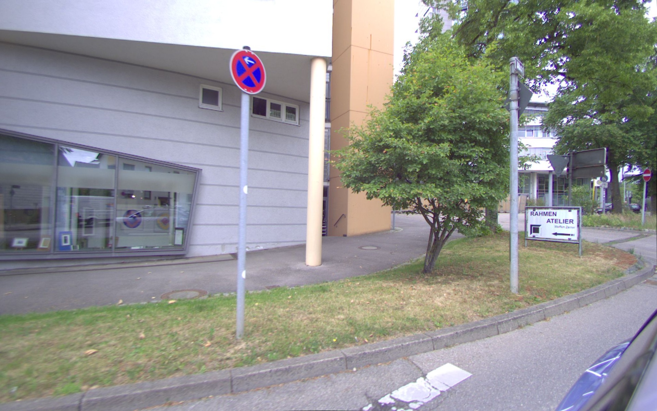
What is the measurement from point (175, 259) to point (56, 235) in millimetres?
2855

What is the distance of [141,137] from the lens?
9407 mm

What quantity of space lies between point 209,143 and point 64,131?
140 inches

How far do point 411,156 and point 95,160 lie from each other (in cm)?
824

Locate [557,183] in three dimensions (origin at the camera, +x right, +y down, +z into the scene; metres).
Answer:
(42.18, -3.07, 61.41)

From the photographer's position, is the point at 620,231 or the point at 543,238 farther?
the point at 620,231

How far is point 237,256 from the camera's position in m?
9.75

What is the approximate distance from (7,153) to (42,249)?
235cm

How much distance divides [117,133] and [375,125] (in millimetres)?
7300

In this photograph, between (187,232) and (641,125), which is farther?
(641,125)

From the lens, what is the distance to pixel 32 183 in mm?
8163

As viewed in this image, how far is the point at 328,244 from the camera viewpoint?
38.2 ft

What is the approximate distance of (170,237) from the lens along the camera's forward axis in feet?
32.5

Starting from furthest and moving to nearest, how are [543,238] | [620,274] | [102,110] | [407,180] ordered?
[543,238], [102,110], [620,274], [407,180]

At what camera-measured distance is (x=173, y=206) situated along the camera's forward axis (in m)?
9.91

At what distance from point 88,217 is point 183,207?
376 centimetres

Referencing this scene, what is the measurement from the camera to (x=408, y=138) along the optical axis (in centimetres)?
561

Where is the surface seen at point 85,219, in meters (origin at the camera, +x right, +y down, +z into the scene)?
(-7.74, 0.54, 10.99)

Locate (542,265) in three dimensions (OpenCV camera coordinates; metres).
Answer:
(4.37, 1.23, 6.81)

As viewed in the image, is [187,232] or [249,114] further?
[187,232]

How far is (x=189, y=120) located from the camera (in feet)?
32.8

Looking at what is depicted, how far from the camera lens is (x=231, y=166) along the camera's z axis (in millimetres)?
10608

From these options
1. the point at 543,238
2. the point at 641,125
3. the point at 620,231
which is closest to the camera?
the point at 543,238
